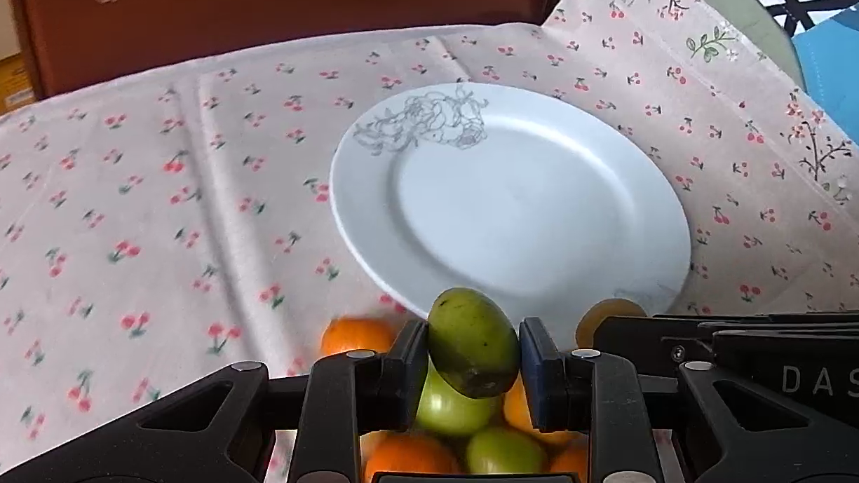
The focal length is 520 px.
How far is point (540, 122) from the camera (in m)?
0.342
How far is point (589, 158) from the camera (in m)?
0.330
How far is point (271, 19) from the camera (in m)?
0.339
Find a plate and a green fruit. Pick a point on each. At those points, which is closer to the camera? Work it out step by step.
Plate: pixel (510, 193), depth ≈ 29.8 cm
Green fruit: pixel (475, 345), depth ≈ 13.7 cm
Compare the depths: 13.7 < 29.8
Closer: green fruit
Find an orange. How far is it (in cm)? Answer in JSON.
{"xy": [404, 453], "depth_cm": 16.3}
